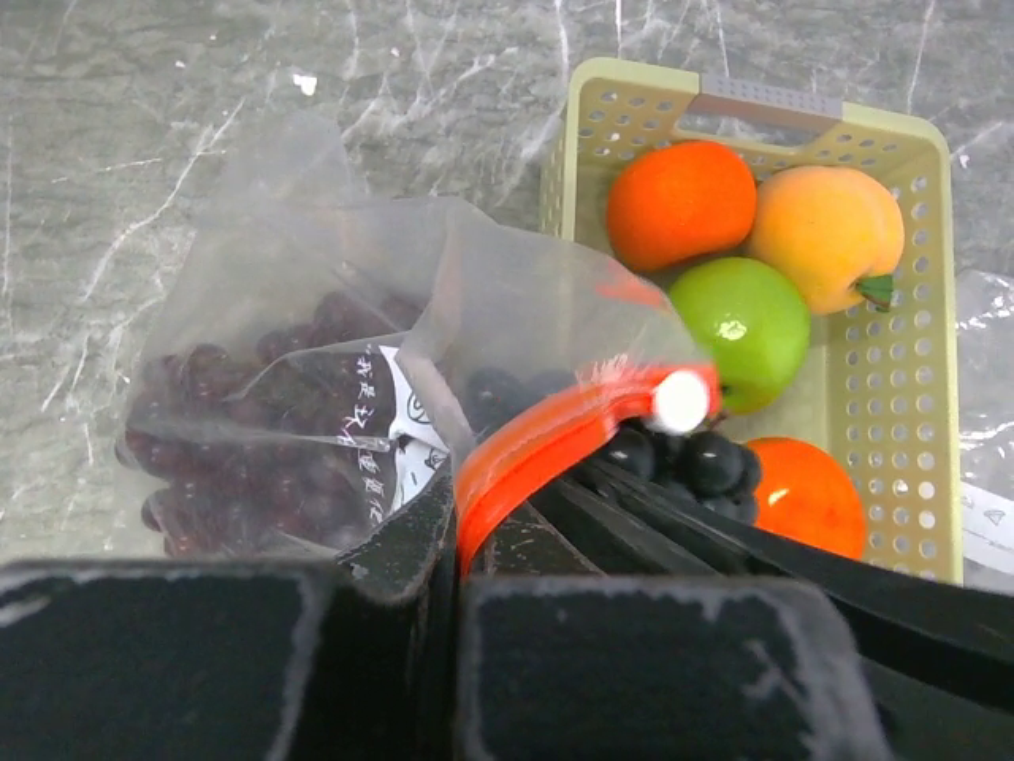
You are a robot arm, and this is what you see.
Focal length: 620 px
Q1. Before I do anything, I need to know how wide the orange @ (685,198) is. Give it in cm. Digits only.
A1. 7.6

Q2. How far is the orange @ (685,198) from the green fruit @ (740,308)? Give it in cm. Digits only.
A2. 6.0

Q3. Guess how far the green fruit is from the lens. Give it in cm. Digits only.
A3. 29.9

